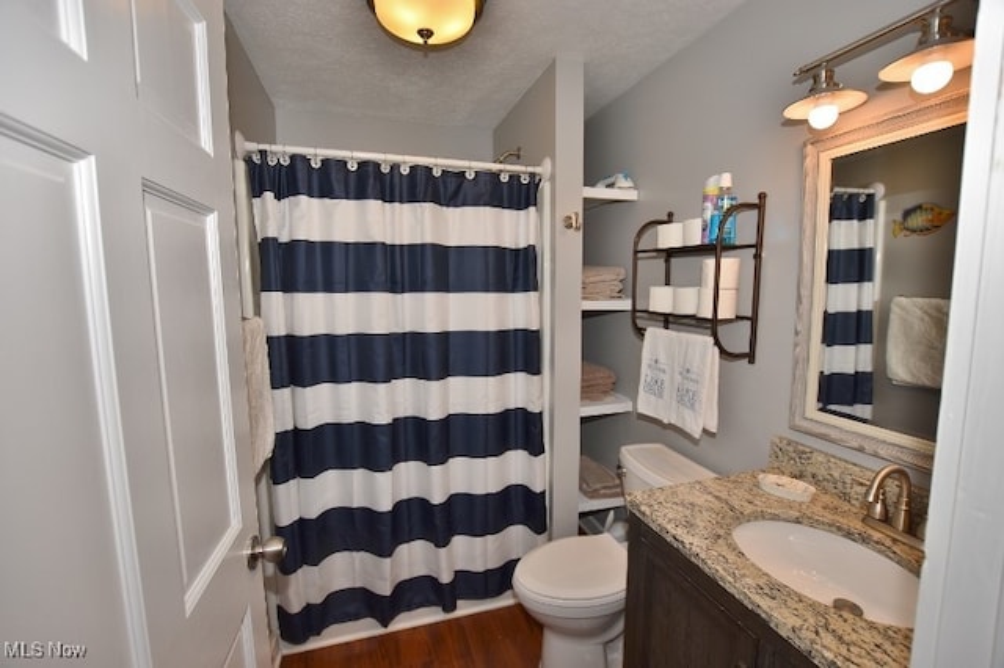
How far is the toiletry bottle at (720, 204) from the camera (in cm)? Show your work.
Edge pixels: (724, 172), (724, 244)
Actual span ≈ 24.6 cm
Apparent span = 244 - 172 = 72 px
Focal length ≈ 430 px
Distance from the camera = focal length · actual span / apparent span = 430 · 24.6 / 72 = 146.9 cm
